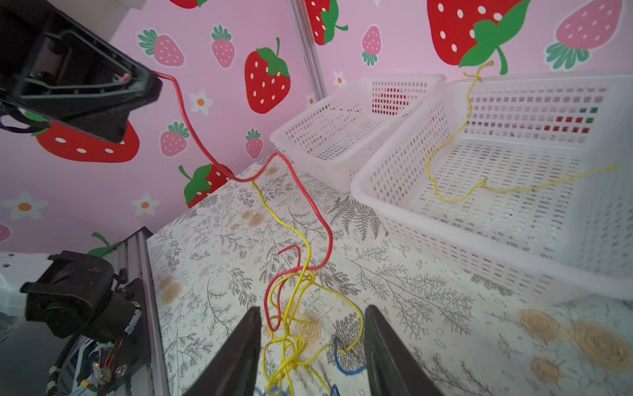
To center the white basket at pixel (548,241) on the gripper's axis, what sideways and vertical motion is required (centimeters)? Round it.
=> right 29, down 8
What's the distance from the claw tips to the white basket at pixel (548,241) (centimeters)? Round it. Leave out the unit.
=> 34
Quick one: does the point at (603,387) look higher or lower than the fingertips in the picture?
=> lower
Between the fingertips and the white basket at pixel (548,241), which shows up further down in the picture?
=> the fingertips
